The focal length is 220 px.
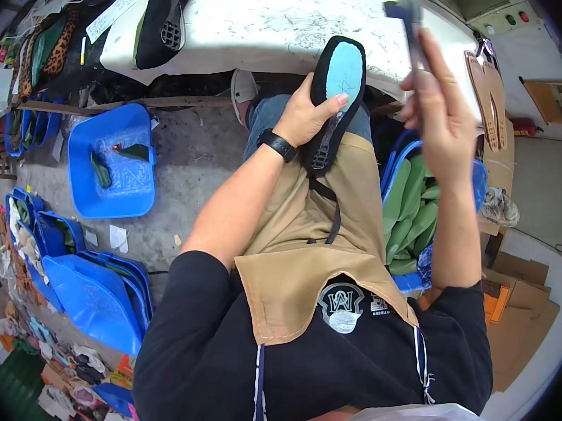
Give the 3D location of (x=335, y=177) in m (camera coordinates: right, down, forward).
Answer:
(0.107, -0.064, 0.406)

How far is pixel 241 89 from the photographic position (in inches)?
27.62

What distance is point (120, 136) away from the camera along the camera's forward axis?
2.814 feet

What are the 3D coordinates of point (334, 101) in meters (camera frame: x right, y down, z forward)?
(0.080, -0.160, 0.283)

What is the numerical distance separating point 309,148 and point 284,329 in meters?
0.299

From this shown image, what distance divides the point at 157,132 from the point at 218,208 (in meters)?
0.847

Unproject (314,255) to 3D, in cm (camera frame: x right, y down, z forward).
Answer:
(4.6, 6.1, 29.0)

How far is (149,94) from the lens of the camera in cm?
79.2

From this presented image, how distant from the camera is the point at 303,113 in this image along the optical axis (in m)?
0.299

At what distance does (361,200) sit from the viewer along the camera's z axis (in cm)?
39.8

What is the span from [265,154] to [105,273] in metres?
0.832

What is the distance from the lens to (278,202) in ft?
1.312

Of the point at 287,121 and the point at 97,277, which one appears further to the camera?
the point at 97,277

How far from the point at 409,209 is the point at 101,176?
55.84 inches

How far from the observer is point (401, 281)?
0.740 meters

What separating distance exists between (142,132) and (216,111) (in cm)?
41.0

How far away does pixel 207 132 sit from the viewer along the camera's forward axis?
913 mm

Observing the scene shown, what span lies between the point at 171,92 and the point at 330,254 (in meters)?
0.956

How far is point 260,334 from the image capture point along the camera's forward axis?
0.608 feet
